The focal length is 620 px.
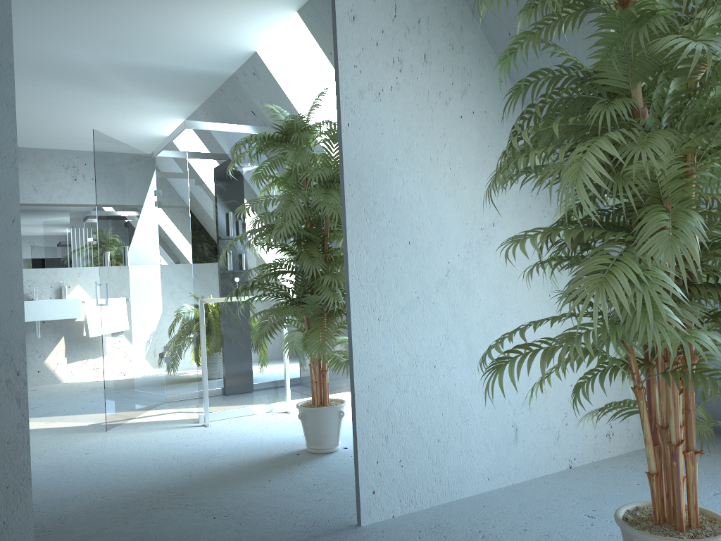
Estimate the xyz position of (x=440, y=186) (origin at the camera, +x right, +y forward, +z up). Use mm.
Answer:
(336, 2627, 354)

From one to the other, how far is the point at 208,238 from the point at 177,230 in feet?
0.35

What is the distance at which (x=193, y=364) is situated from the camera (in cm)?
210

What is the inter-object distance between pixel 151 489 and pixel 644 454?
2374 millimetres

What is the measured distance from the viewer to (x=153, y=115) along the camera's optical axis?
2.07m

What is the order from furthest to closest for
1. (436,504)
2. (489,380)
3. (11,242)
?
(436,504), (11,242), (489,380)

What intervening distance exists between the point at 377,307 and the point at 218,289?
0.64 m

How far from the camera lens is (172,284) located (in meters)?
2.08

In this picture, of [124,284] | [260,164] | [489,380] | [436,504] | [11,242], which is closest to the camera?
[489,380]

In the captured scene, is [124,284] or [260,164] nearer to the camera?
[124,284]

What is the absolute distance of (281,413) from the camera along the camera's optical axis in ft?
7.39

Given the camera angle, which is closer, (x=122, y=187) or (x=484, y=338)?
(x=122, y=187)

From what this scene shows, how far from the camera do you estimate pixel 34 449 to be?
6.10ft

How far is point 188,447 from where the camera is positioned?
2083 millimetres

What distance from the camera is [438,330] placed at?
8.51ft

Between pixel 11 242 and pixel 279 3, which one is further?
pixel 279 3

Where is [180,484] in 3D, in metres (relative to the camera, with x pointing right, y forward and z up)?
(-0.60, 2.07, -0.71)

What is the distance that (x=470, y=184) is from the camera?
107 inches

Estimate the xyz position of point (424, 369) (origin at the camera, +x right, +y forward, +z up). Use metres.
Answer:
(0.26, 2.55, -0.40)

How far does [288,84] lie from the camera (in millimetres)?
2314

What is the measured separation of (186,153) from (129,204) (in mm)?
258

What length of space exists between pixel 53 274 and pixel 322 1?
4.59ft

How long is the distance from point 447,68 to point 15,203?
175 centimetres
